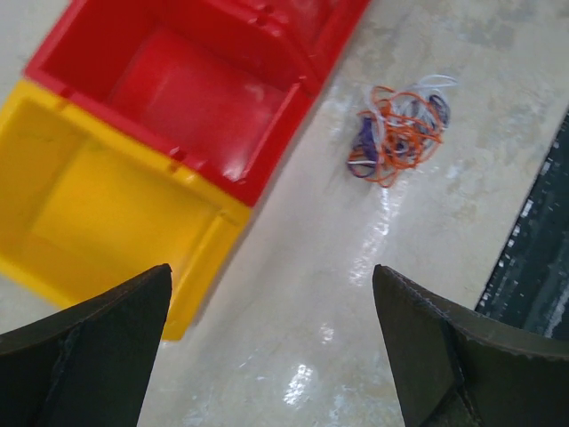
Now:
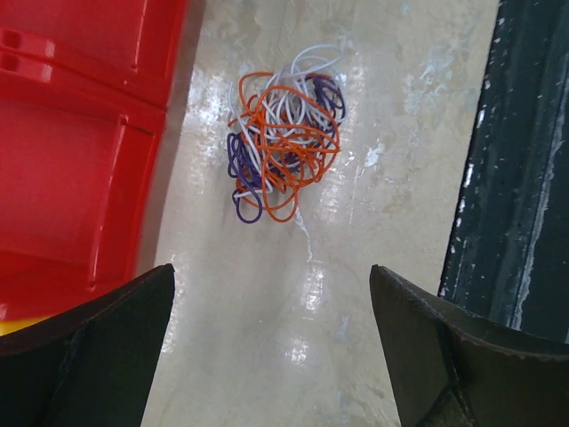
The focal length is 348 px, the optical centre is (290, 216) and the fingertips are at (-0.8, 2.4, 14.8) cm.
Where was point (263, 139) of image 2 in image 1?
[386, 124]
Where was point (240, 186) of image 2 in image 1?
[354, 156]
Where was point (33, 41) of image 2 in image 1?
[278, 11]
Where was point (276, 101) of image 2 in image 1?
[400, 104]
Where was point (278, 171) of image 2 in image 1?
[388, 151]
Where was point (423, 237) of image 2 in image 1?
[478, 247]
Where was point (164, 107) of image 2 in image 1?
[321, 86]
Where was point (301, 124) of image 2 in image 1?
[418, 119]
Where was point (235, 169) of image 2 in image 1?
[360, 140]
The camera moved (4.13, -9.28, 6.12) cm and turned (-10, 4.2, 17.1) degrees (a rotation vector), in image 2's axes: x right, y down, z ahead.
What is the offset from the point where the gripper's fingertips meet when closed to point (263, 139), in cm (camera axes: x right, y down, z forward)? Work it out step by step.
In image 1: (386, 124)
Lens distortion: small
Without the rotation = (386, 124) rotated by (10, -4.2, -17.1) degrees = (323, 35)
Disparity in y = 35 − 139 = -104 px
Pixels from centre = 35 − 216 = -181 px
Depth = (focal length × move down − pixels from centre × move ahead) ÷ disparity = (348 × (-9.28) − (-181) × 6.12) ÷ (-104) = (-3229.44 − (-1107.72)) ÷ (-104) = -2121.72 ÷ (-104) = 20.4 cm
Right of the camera = (x − centre x) × depth ÷ focal length = (263 − 290) × 20.4 ÷ 348 = -1.6 cm
Down from the camera = (y − centre y) × depth ÷ focal length = (139 − 216) × 20.4 ÷ 348 = -4.5 cm
From the fingertips = (right, down, depth) − fingertips = (-1.6, -4.5, 20.4) − (-0.8, 2.4, 14.8) = (-0.8, -6.9, 5.6) cm
Between the fingers? no
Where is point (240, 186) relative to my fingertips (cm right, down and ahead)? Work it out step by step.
In image 1: (354, 156)
Lens distortion: small
Without the rotation = (354, 156) rotated by (10, -4.2, -17.1) degrees = (300, 79)
Disparity in y = 79 − 186 = -107 px
Pixels from centre = 79 − 216 = -137 px
Depth = (focal length × move down − pixels from centre × move ahead) ÷ disparity = (348 × (-9.28) − (-137) × 6.12) ÷ (-107) = (-3229.44 − (-838.44)) ÷ (-107) = -2391 ÷ (-107) = 22.3 cm
Right of the camera = (x − centre x) × depth ÷ focal length = (240 − 290) × 22.3 ÷ 348 = -3.2 cm
Down from the camera = (y − centre y) × depth ÷ focal length = (186 − 216) × 22.3 ÷ 348 = -1.9 cm
From the fingertips = (right, down, depth) − fingertips = (-3.2, -1.9, 22.3) − (-0.8, 2.4, 14.8) = (-2.4, -4.3, 7.5) cm
Between the fingers? no
